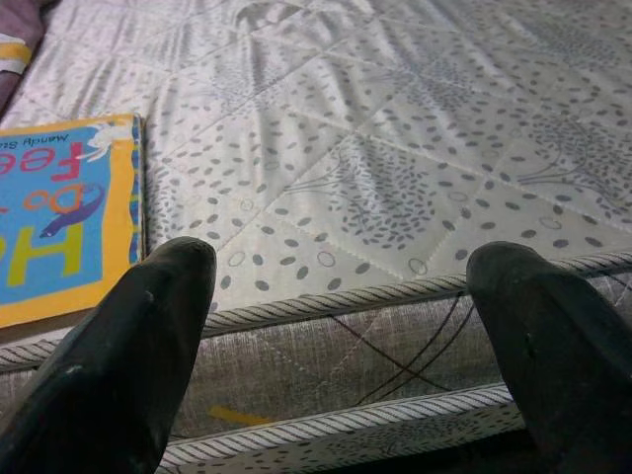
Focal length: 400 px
<question>Estimate how far from the lens the point at <609, 210> is. In metres, please. Reply in plain English.</question>
<answer>The distance between the lens and the point at <609, 210> is 0.228 meters.</answer>
<question>How far away from the viewer does the point at <356, 414> sit? In metres, please. Reply in plain English.</question>
<answer>The scene depth at the point at <356, 414> is 0.220 meters.</answer>
<question>From the point at <422, 366>, how far is the point at <326, 369>? In metres, please. Reply in plain English.</question>
<answer>distance from the point at <422, 366> to the point at <326, 369> is roughly 0.050 meters</answer>
<question>Which has the larger depth value, the point at <128, 164> or the point at <607, 306>? Reply in plain English.</question>
<answer>Looking at the point at <128, 164> and the point at <607, 306>, the one further back is the point at <128, 164>.</answer>
